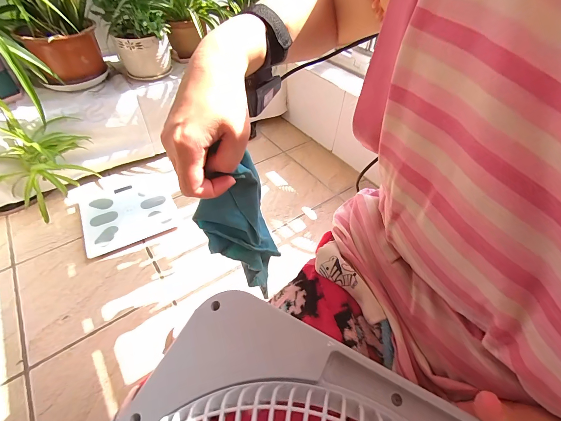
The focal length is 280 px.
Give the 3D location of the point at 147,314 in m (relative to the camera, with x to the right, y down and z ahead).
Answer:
(-0.315, 0.246, 0.667)

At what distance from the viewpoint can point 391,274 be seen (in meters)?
0.305

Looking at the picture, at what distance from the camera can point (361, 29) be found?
1.059ft

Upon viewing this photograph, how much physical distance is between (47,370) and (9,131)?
0.594 meters

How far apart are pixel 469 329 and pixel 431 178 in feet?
0.466

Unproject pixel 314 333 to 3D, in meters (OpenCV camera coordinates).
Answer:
(0.029, 0.107, 0.247)

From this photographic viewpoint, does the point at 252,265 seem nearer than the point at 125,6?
Yes

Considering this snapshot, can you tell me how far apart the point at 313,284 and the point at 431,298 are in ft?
0.404

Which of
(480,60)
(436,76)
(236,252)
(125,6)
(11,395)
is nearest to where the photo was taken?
(480,60)

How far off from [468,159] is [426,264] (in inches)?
3.87

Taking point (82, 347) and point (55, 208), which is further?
point (55, 208)

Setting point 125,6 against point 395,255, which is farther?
point 125,6

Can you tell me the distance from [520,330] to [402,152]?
6.04 inches

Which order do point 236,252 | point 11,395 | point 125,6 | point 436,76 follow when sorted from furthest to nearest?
point 125,6 → point 11,395 → point 236,252 → point 436,76

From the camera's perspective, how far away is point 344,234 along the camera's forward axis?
0.368m

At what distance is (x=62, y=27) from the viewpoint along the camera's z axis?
77.3 cm

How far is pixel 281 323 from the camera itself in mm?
256

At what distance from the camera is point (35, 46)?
745mm

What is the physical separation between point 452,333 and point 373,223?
5.43 inches

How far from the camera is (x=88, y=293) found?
699 millimetres

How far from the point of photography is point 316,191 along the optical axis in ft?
3.223

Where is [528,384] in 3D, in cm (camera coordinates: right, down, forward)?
(18.0, 12.6, 20.9)

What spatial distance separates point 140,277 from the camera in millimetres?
732
